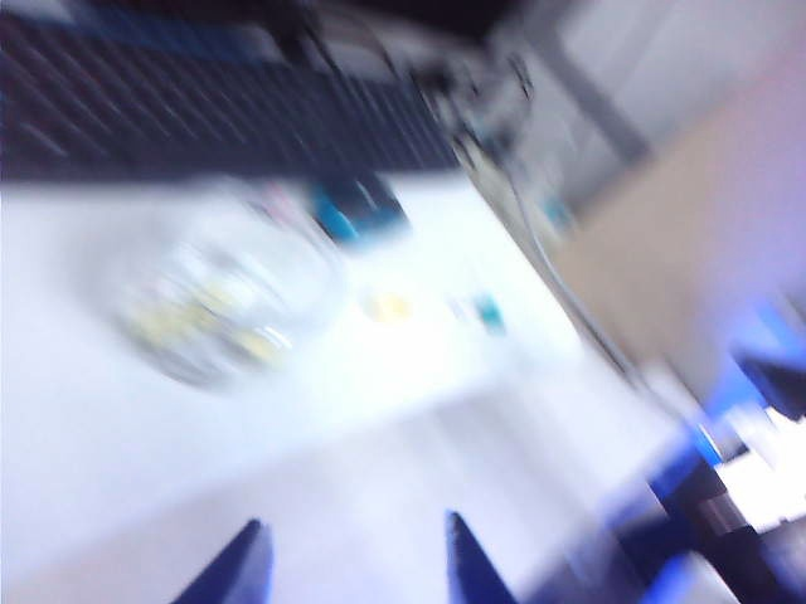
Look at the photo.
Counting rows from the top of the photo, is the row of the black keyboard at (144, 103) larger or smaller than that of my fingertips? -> Smaller.
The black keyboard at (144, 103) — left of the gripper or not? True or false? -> True.
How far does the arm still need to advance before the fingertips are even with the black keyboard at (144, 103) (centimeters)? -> 33.3
